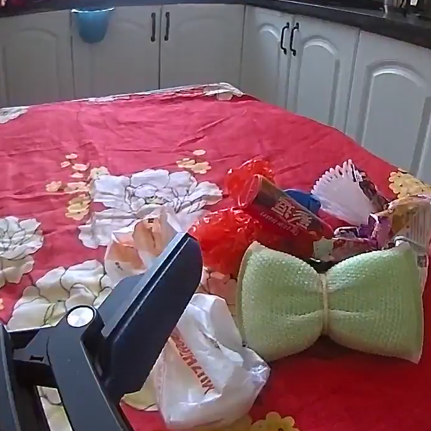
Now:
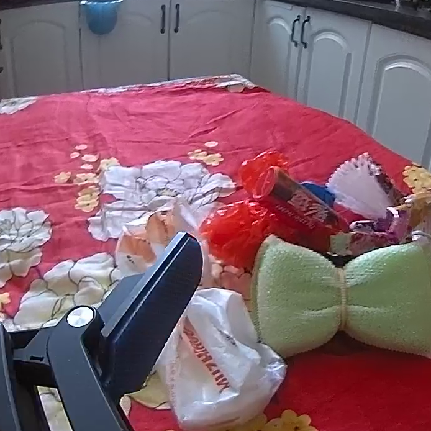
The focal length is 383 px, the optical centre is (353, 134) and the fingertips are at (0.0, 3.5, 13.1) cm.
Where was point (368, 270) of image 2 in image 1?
[350, 275]
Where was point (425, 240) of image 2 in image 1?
[407, 245]
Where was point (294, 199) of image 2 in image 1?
[277, 207]
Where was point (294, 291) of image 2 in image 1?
[278, 296]
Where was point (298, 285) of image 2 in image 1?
[281, 290]
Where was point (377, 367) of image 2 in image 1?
[360, 371]
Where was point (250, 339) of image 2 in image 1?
[234, 343]
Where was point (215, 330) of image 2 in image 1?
[200, 334]
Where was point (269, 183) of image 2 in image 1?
[253, 191]
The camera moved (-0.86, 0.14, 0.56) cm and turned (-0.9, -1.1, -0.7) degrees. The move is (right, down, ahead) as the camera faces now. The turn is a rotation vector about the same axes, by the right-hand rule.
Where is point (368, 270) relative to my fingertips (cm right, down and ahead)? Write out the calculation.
In image 1: (350, 275)
Lens distortion: too large to triangulate
Estimated depth ≈ 25.1 cm
Right of the camera ≈ 1.1 cm
Down from the camera ≈ 9.3 cm
From the fingertips = (right, down, depth) - fingertips = (1.1, 9.3, 25.1) - (0.0, 3.5, 13.1) = (1.1, 5.8, 12.0) cm
Between the fingers? no
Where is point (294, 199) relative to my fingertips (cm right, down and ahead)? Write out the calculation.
In image 1: (277, 207)
Lens distortion: small
With the camera's turn undone = (277, 207) rotated by (0.9, 1.1, 0.7) degrees = (284, 200)
Disparity in x = 284 - 294 = -10 px
Pixels from centre = 284 - 353 = -69 px
Depth = (focal length · move right - pixels from centre · move ahead) / disparity = (383 · (-0.86) - (-69) · 0.56) / (-10) = (-329.38 - (-38.64)) / (-10) = -290.74 / (-10) = 29.1 cm
Right of the camera = (x - centre x) · depth / focal length = (294 - 353) · 29.1 / 383 = -4.5 cm
Down from the camera = (y - centre y) · depth / focal length = (199 - 134) · 29.1 / 383 = 4.9 cm
From the fingertips = (right, down, depth) - fingertips = (-4.5, 4.9, 29.1) - (0.0, 3.5, 13.1) = (-4.5, 1.4, 16.0) cm
Between the fingers? no
